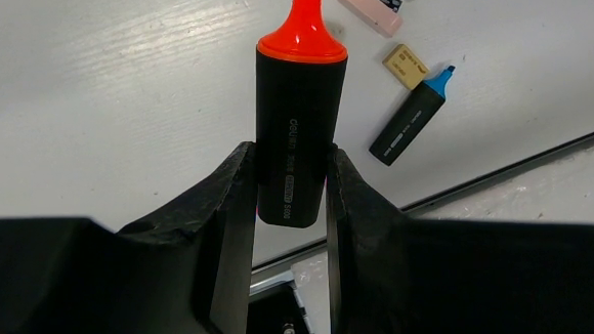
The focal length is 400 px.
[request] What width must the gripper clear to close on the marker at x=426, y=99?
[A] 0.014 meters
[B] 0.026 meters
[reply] [B] 0.026 meters
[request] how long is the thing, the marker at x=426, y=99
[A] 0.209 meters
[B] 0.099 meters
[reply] [B] 0.099 meters
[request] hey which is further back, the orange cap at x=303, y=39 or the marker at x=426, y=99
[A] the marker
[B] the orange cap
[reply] [A] the marker
